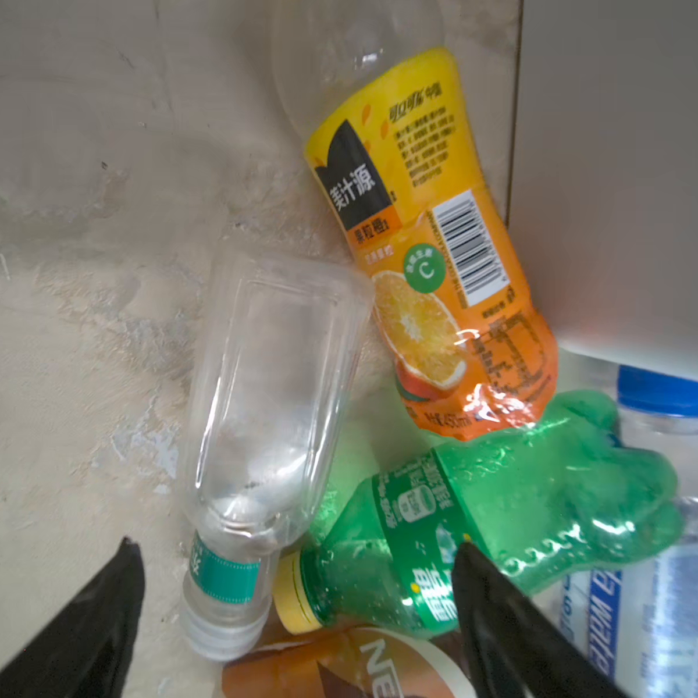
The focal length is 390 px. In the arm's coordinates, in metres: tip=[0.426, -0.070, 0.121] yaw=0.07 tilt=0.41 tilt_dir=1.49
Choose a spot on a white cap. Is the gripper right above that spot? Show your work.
White cap: at (220, 643)
Where the gripper would land: (285, 480)
Offset right in the picture ≈ -0.027 m
Offset up in the picture ≈ -0.074 m
Picture right, in the arm's axes = (cos(yaw), sin(yaw)) = (cos(0.07), sin(0.07)) = (0.998, 0.070)
Picture up, in the arm's axes = (-sin(yaw), cos(yaw)) = (-0.070, 0.998)
Move = offset right × picture right + offset up × picture up = -0.027 × (0.998, 0.070) + (-0.074) × (-0.070, 0.998) = (-0.022, -0.076) m
Target = tip + move = (0.426, -0.070) + (-0.022, -0.076) = (0.404, -0.146) m
Length of the move = √((-0.022)² + (-0.076)²) = 0.079 m
Lined up (within 0.02 m)? 0.079 ≥ 0.02, so no
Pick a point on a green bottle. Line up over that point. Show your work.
Green bottle: at (561, 502)
Where the gripper would land: (285, 480)
Offset right in the picture ≈ 0.096 m
Offset up in the picture ≈ -0.006 m
Picture right, in the arm's axes = (cos(yaw), sin(yaw)) = (cos(0.07), sin(0.07)) = (0.998, 0.070)
Picture up, in the arm's axes = (-sin(yaw), cos(yaw)) = (-0.070, 0.998)
Move = offset right × picture right + offset up × picture up = 0.096 × (0.998, 0.070) + (-0.006) × (-0.070, 0.998) = (0.096, 0.001) m
Target = tip + move = (0.426, -0.070) + (0.096, 0.001) = (0.522, -0.069) m
Length of the move = √(0.096² + 0.001²) = 0.096 m
Already lined up (within 0.02 m)? 0.096 ≥ 0.02, so no
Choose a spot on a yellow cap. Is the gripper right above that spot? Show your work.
Yellow cap: at (294, 609)
Where the gripper would land: (285, 480)
Offset right in the picture ≈ 0.004 m
Offset up in the picture ≈ -0.066 m
Picture right, in the arm's axes = (cos(yaw), sin(yaw)) = (cos(0.07), sin(0.07)) = (0.998, 0.070)
Picture up, in the arm's axes = (-sin(yaw), cos(yaw)) = (-0.070, 0.998)
Move = offset right × picture right + offset up × picture up = 0.004 × (0.998, 0.070) + (-0.066) × (-0.070, 0.998) = (0.009, -0.066) m
Target = tip + move = (0.426, -0.070) + (0.009, -0.066) = (0.435, -0.136) m
Length of the move = √(0.009² + (-0.066)²) = 0.067 m
Lined up (within 0.02 m)? 0.067 ≥ 0.02, so no
